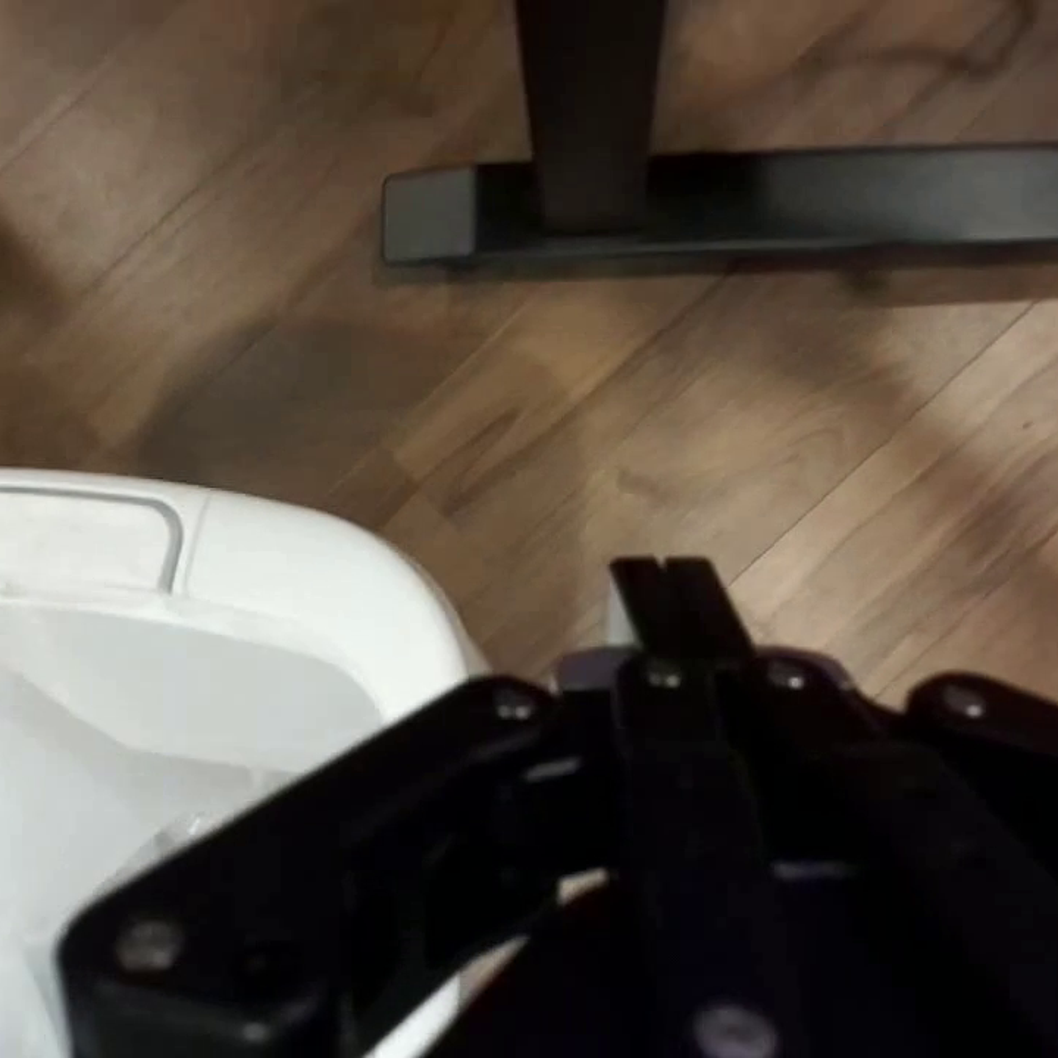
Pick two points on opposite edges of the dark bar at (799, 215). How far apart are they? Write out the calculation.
Physical size ≈ 8.4 cm
Endpoints: (797, 152), (801, 252)
Size in pixels = √((801 − 797)² + (252 − 152)²) = 100 px
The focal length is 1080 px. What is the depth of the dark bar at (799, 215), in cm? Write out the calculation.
Depth = focal length × physical size ÷ size in pixels = 1080 × 8.4 ÷ 100 = 90.7 cm
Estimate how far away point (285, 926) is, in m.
0.088
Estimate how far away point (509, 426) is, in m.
0.969
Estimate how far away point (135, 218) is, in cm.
102.6
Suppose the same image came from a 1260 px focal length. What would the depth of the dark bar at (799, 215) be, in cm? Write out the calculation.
Depth = focal length × physical size ÷ size in pixels = 1260 × 8.4 ÷ 100 = 105.8 cm
